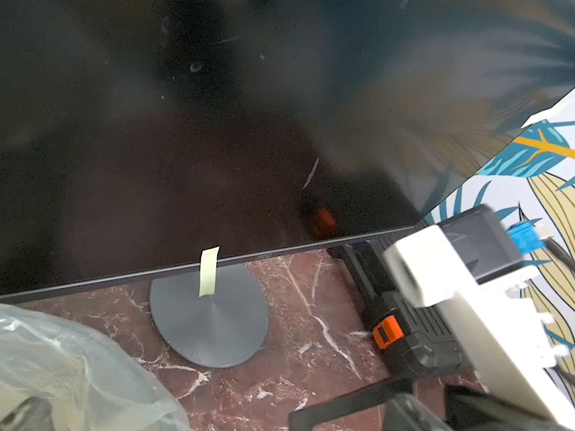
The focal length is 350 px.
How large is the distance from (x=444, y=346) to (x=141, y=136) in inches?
23.75

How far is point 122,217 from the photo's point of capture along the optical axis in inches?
9.86

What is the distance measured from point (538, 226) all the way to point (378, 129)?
56.8 cm

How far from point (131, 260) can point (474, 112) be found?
36.9 cm

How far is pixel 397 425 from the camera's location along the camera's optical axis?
97mm

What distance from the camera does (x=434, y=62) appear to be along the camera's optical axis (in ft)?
0.978

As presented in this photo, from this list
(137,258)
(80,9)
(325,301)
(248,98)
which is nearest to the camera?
(80,9)

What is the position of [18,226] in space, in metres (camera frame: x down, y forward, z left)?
(0.007, 0.205, 0.182)

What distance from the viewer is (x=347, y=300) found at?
71.8cm

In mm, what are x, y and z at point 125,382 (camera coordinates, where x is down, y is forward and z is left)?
(88, 182, 91)

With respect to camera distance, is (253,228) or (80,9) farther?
(253,228)

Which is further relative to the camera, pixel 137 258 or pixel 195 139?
pixel 137 258

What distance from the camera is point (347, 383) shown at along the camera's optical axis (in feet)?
1.950

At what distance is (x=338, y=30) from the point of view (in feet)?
0.728

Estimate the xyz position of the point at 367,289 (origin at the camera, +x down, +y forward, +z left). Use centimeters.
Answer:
(12.8, 69.2, -13.9)

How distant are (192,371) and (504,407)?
394mm

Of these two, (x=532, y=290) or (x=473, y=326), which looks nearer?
(x=473, y=326)

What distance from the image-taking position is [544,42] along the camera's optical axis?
0.358m

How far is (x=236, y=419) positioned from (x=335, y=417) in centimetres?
30.1

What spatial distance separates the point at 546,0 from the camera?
0.307 m

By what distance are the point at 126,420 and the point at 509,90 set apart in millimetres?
438

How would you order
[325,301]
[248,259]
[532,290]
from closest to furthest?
[248,259], [325,301], [532,290]

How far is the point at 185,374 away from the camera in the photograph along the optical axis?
46.4 cm
